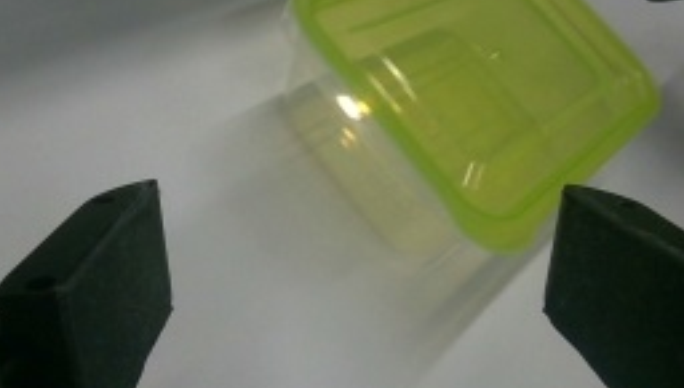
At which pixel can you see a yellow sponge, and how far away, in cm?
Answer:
I can't tell, because I don't see any yellow sponge.
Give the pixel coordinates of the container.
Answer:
column 463, row 76
